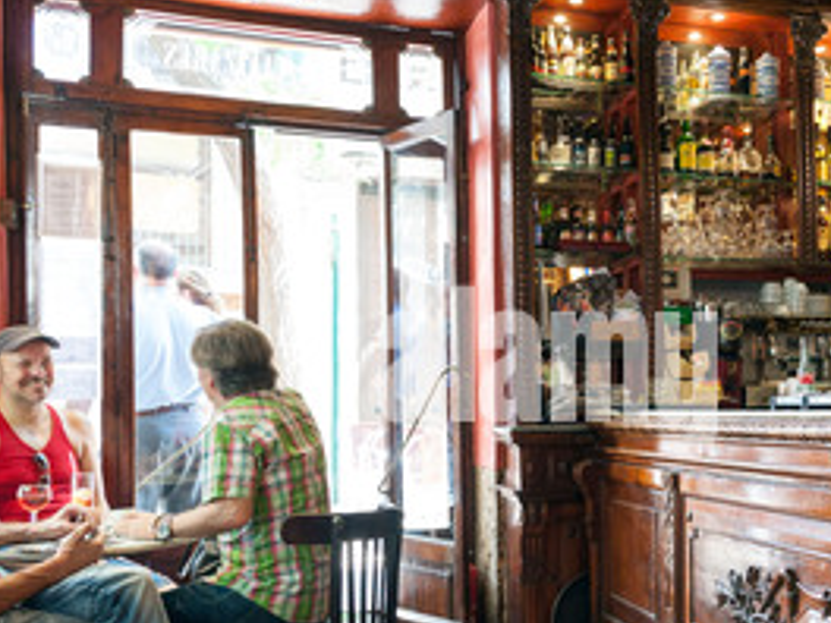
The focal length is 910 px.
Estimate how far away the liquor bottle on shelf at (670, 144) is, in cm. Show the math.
Edge pixels: (668, 121), (669, 172)
True size ~ 25.4 cm
Size in pixels = sqrt((669 - 668)**2 + (172 - 121)**2) = 51 px
Depth = focal length * true size / size in pixels = 910 * 25.4 / 51 = 453.2 cm
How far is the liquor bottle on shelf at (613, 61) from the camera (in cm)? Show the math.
Edge pixels: (612, 35), (612, 83)
True size ~ 23.1 cm
Size in pixels = 83 - 35 = 48 px
Depth = focal length * true size / size in pixels = 910 * 23.1 / 48 = 437.9 cm
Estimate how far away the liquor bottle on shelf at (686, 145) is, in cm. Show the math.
Edge pixels: (686, 119), (687, 172)
True size ~ 25.9 cm
Size in pixels = sqrt((687 - 686)**2 + (172 - 119)**2) = 53 px
Depth = focal length * true size / size in pixels = 910 * 25.9 / 53 = 444.7 cm
